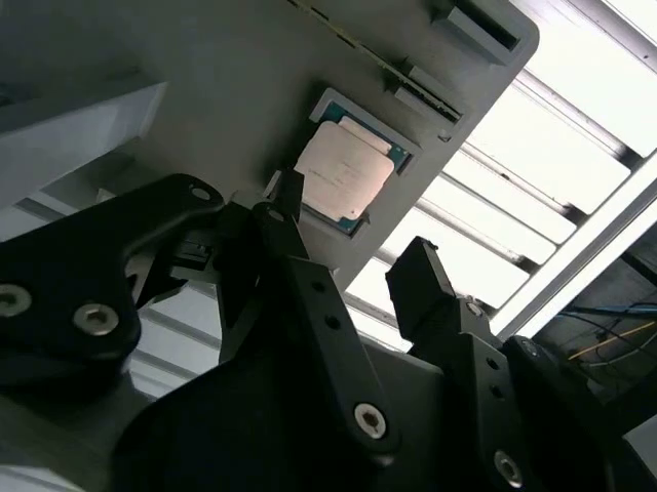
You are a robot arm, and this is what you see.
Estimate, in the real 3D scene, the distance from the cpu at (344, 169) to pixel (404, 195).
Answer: approximately 0.042 meters
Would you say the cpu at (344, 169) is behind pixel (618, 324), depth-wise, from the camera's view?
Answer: no
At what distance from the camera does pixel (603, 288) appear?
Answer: approximately 1.229 meters
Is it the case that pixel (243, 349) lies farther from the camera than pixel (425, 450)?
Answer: yes
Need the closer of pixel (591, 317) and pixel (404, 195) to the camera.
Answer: pixel (404, 195)
